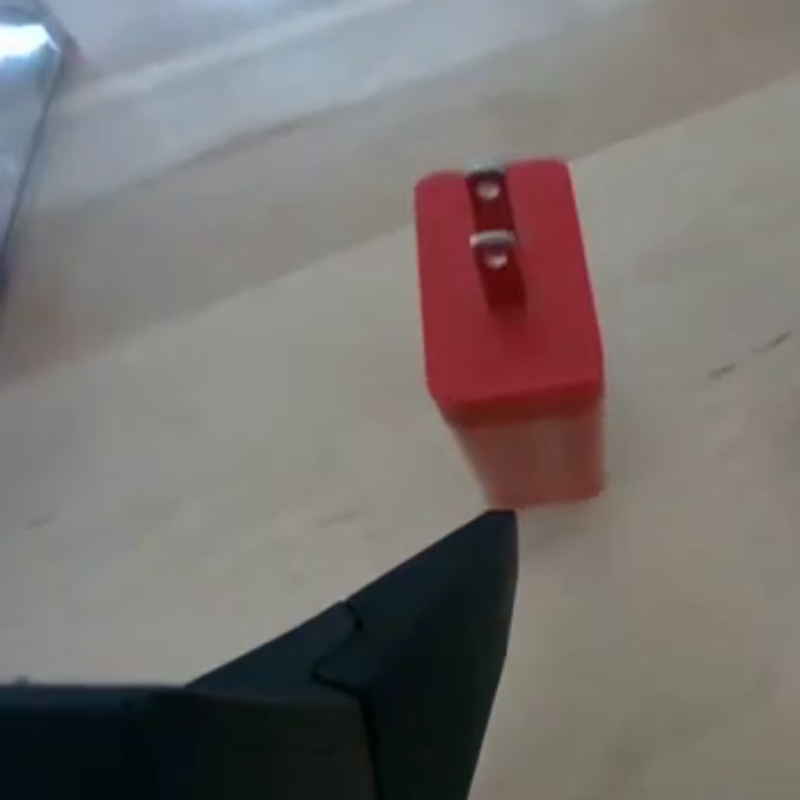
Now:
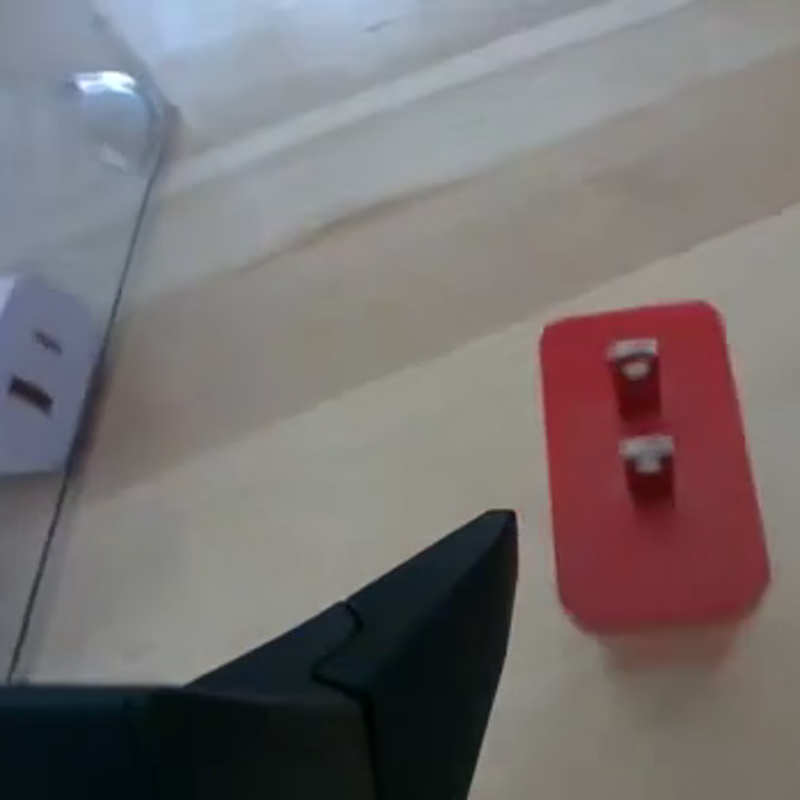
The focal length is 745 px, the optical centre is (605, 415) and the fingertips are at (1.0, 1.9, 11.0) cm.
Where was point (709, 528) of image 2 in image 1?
[555, 330]
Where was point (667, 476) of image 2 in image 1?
[517, 283]
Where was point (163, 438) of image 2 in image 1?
[67, 334]
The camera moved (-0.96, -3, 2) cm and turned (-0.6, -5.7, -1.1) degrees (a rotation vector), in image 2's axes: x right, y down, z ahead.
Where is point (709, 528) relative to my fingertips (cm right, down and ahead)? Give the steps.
In image 1: (555, 330)
Lens distortion: small
With the camera's turn undone = (555, 330) rotated by (0.6, 5.7, 1.1) degrees = (631, 322)
Shift in y = 322 - 528 = -206 px
Pixels from centre = 322 - 415 = -93 px
Depth = (focal length · move down - pixels from centre · move ahead) / shift = (745 · (-3) - (-93) · 2) / (-206) = (-2235 - (-186)) / (-206) = -2049 / (-206) = 9.9 cm
Right of the camera = (x - centre x) · depth / focal length = (709 - 605) · 9.9 / 745 = 1.4 cm
Down from the camera = (y - centre y) · depth / focal length = (528 - 415) · 9.9 / 745 = 1.5 cm
Offset = (right, down, depth) - fingertips = (1.4, 1.5, 9.9) - (1.0, 1.9, 11.0) = (0.4, -0.4, -1.1) cm
Between the fingers? yes
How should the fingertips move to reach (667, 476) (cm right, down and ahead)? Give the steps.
In image 1: (517, 283)
Lens distortion: small
With the camera's turn undone = (517, 283) rotated by (0.6, 5.7, 1.1) degrees = (594, 275)
Shift in y = 275 - 476 = -201 px
Pixels from centre = 275 - 415 = -140 px
Depth = (focal length · move down - pixels from centre · move ahead) / shift = (745 · (-3) - (-140) · 2) / (-201) = (-2235 - (-280)) / (-201) = -1955 / (-201) = 9.7 cm
Right of the camera = (x - centre x) · depth / focal length = (667 - 605) · 9.7 / 745 = 0.8 cm
Down from the camera = (y - centre y) · depth / focal length = (476 - 415) · 9.7 / 745 = 0.8 cm
Offset = (right, down, depth) - fingertips = (0.8, 0.8, 9.7) - (1.0, 1.9, 11.0) = (-0.2, -1.1, -1.3) cm
Between the fingers? maybe
